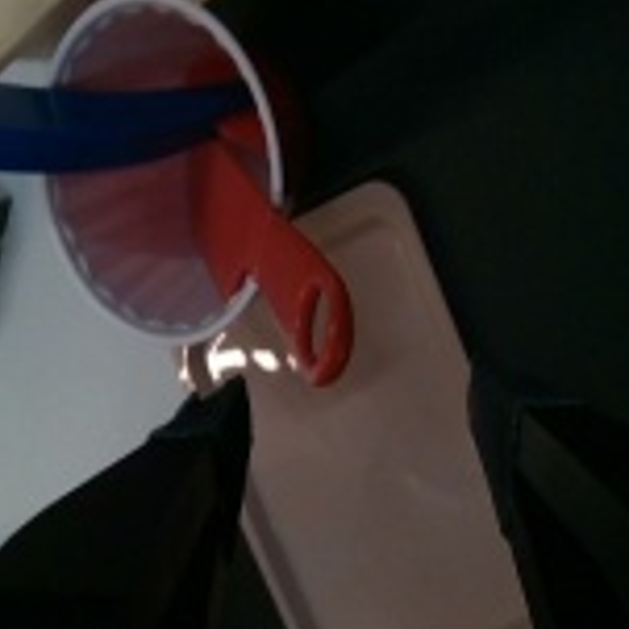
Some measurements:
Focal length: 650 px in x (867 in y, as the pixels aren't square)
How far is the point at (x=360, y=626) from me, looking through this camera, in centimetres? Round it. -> The depth of the point at (x=360, y=626) is 38 centimetres.
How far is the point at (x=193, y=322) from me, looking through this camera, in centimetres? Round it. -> The depth of the point at (x=193, y=322) is 26 centimetres.
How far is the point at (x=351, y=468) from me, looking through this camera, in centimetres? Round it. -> The depth of the point at (x=351, y=468) is 36 centimetres.
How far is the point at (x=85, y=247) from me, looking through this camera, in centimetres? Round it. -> The depth of the point at (x=85, y=247) is 27 centimetres.
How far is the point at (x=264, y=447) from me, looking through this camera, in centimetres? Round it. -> The depth of the point at (x=264, y=447) is 38 centimetres.
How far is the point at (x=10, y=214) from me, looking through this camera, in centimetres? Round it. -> The depth of the point at (x=10, y=214) is 38 centimetres.
